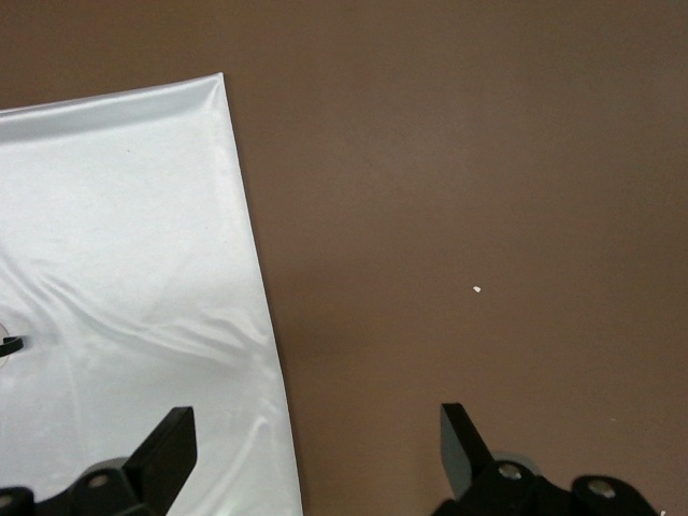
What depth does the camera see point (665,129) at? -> About 22.5 in.
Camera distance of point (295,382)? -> About 24.1 in.
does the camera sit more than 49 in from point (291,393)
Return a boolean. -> False
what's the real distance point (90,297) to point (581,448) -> About 29.9 in.
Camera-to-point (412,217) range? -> About 23.0 in.
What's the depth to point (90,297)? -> About 23.3 in.
